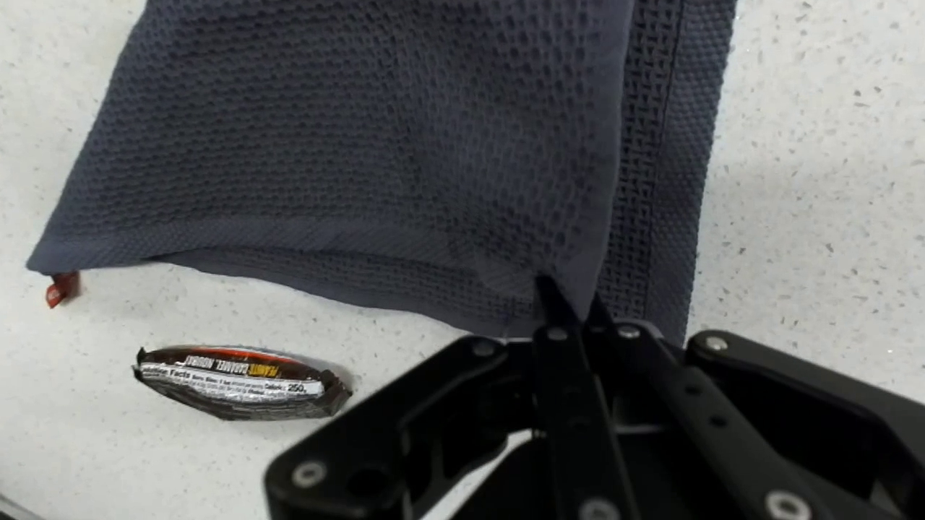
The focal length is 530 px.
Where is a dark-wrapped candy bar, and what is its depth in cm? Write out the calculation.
Pixel: (239, 383)
Edges: (241, 419), (243, 347)
Size in the image = √((243 - 241)² + (419 - 347)²) = 72 px
Actual size ≈ 3.8 cm
Depth = focal length × actual size / size in the image = 530 × 3.8 / 72 = 28.0 cm
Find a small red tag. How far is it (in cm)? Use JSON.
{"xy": [63, 289], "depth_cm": 31.7}
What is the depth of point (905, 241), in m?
0.192
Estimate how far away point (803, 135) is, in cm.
18.7
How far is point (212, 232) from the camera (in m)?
0.235
